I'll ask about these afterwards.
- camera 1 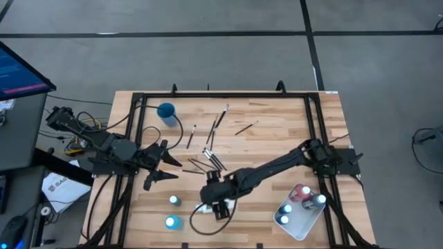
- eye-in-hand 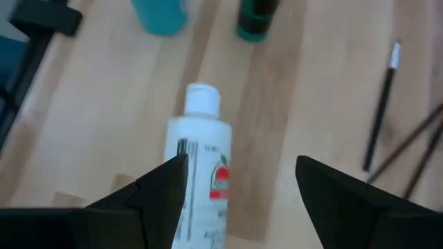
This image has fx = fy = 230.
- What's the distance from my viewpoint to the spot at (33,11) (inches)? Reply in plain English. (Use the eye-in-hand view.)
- Its depth is about 8.2 in.
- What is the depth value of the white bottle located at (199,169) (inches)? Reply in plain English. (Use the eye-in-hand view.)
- I'd estimate 5.9 in.
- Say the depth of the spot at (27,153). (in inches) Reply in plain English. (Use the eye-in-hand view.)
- It's about 7.5 in away.
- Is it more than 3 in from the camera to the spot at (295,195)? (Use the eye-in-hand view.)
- yes
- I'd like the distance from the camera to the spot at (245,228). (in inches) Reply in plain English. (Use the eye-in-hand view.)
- Its depth is about 7.3 in.
